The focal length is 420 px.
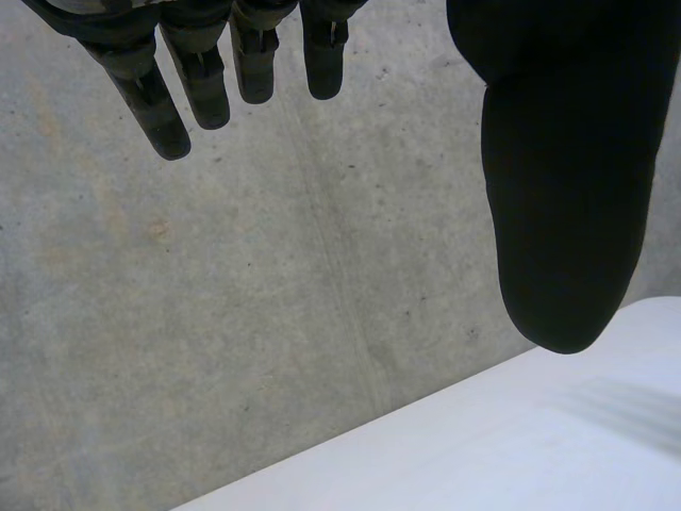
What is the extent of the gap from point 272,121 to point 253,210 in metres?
0.149

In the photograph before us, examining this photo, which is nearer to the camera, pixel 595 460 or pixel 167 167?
pixel 595 460

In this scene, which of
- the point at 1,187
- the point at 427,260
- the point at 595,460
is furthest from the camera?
the point at 427,260

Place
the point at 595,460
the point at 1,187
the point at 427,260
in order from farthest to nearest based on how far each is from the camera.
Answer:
the point at 427,260, the point at 1,187, the point at 595,460

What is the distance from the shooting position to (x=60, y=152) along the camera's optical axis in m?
0.595

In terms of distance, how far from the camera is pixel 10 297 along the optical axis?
0.577 meters

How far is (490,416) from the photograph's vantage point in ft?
1.992

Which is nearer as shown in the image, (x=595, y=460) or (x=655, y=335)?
(x=595, y=460)

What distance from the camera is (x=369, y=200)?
72.5 cm

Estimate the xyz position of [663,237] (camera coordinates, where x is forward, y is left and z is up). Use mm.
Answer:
(912, -709, 47)

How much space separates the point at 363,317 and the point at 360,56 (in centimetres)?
45.2

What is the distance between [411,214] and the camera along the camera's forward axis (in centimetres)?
74.6

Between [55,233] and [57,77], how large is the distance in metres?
0.225

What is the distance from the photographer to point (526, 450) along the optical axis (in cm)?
50.4

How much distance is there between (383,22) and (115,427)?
791 mm

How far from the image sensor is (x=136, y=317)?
62.1cm

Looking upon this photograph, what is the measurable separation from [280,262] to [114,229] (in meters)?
0.251

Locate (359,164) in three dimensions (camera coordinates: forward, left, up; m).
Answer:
(0.721, -0.030, 0.163)

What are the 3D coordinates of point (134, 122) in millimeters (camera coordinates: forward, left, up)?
(622, 310, 204)

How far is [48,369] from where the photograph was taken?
588 mm

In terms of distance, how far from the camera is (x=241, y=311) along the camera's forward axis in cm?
66.3

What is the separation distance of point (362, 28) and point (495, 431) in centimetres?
68.0
